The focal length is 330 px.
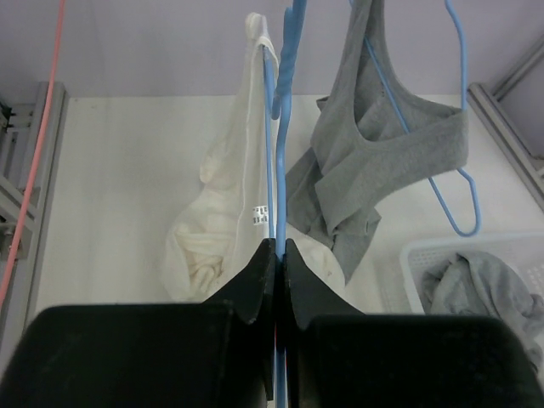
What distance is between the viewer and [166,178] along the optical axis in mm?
623

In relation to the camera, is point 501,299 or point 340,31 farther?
point 340,31

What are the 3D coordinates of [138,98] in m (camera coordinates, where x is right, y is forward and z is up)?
(-0.296, 0.707, 0.228)

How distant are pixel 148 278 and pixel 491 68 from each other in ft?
3.094

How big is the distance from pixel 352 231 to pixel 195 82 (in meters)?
0.456

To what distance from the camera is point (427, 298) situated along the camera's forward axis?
571 mm

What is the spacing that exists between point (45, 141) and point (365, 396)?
2.283 ft

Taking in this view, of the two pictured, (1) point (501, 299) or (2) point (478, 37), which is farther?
(2) point (478, 37)

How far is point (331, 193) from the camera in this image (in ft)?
1.770

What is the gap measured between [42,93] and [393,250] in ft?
2.415

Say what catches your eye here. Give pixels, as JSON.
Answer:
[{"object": "hanger", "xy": [270, 170]}]

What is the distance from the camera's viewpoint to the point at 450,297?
51.0 cm

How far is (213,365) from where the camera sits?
33 millimetres

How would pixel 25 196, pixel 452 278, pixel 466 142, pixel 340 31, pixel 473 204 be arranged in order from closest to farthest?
pixel 466 142 < pixel 25 196 < pixel 452 278 < pixel 340 31 < pixel 473 204

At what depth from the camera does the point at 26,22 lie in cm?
53.7

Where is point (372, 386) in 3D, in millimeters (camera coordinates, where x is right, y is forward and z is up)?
(9, 29, -16)

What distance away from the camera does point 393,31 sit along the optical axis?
69.1 centimetres

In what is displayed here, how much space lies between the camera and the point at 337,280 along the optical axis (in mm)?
539
